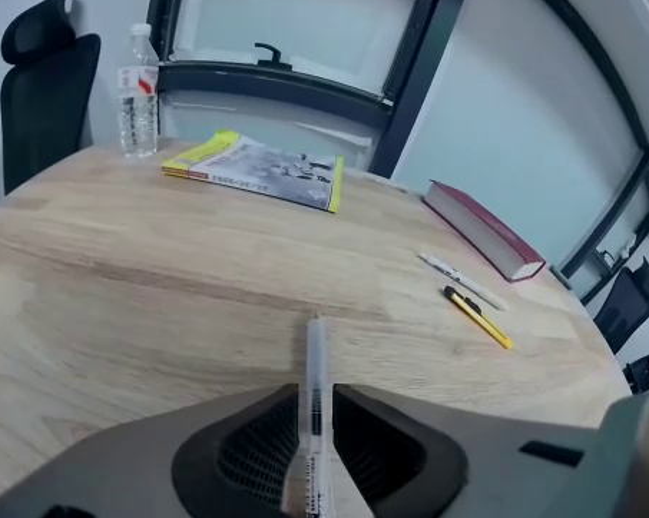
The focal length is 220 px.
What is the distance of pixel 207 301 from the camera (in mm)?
139

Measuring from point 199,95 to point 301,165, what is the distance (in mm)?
684

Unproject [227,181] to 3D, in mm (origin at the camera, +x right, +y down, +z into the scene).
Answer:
(-131, -108, 272)

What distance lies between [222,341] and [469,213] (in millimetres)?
461

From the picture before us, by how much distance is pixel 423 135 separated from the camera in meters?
0.788

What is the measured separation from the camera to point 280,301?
0.158 meters

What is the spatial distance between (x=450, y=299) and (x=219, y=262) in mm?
240

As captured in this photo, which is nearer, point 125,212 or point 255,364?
point 255,364

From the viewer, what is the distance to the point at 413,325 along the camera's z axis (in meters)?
0.177

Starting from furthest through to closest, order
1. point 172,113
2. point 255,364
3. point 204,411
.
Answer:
point 172,113 → point 255,364 → point 204,411

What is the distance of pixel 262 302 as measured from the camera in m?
0.152

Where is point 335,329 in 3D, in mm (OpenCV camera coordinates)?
(9, 52, 152)

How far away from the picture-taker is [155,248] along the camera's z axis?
16.1 centimetres

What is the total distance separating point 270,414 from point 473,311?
228 mm

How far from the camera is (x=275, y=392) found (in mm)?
91

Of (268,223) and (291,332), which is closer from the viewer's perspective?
(291,332)

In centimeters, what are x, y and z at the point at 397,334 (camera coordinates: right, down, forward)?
(6.0, 6.1, 16.4)

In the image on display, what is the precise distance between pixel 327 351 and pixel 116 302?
0.504 ft

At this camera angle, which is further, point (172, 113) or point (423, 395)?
point (172, 113)

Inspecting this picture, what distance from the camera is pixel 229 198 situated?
0.841 ft

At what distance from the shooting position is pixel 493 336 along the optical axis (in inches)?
7.63

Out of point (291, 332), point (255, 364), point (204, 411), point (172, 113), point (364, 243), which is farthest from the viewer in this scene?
point (172, 113)

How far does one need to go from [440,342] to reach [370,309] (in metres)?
0.071
